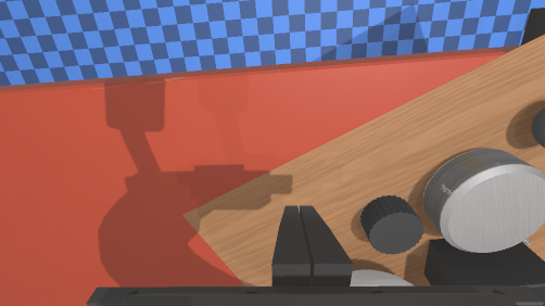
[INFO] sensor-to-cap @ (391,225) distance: 227 mm
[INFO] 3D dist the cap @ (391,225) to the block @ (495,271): 94 mm
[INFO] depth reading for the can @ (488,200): 203 mm
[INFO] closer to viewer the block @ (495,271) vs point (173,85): Point (173,85)
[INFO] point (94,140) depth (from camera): 217 mm
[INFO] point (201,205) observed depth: 246 mm
